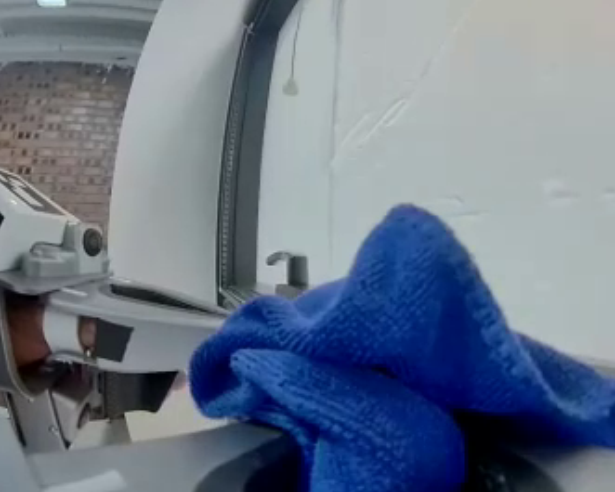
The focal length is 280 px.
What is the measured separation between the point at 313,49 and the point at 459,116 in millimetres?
404

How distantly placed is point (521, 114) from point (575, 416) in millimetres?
165

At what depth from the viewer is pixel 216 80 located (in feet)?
2.60

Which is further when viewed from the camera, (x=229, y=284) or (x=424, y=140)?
(x=229, y=284)

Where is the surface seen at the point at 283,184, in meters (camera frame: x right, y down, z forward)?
(-0.047, -0.115, 0.540)

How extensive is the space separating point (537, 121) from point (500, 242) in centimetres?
7.7

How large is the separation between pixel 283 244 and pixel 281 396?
1.479 ft

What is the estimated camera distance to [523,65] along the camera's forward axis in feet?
0.42

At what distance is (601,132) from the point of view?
0.09 meters

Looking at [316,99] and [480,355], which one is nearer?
[480,355]

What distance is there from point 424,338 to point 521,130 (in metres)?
0.15

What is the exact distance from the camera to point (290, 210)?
1.608 ft

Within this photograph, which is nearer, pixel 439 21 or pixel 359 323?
pixel 359 323

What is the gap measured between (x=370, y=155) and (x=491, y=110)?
137mm

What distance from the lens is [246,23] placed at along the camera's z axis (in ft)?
2.42

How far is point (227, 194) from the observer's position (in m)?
0.71

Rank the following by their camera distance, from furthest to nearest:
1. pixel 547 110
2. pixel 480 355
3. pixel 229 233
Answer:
pixel 229 233 → pixel 547 110 → pixel 480 355

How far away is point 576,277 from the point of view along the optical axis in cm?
9.8

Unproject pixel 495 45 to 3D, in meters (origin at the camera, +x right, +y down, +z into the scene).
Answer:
(0.119, -0.145, 0.145)

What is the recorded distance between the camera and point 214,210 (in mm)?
783

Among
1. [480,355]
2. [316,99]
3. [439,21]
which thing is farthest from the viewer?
[316,99]

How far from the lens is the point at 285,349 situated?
7.9cm

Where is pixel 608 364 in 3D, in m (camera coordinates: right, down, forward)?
(0.136, 0.055, 0.075)
